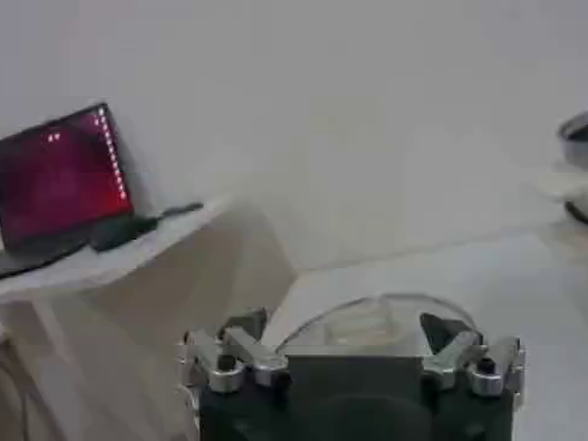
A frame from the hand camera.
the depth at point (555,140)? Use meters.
0.627 m
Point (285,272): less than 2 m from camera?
yep
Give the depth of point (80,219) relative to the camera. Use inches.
38.0 in
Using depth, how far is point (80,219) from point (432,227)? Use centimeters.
79.8 cm
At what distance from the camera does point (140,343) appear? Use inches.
44.2 in
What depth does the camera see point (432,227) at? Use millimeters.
746 mm
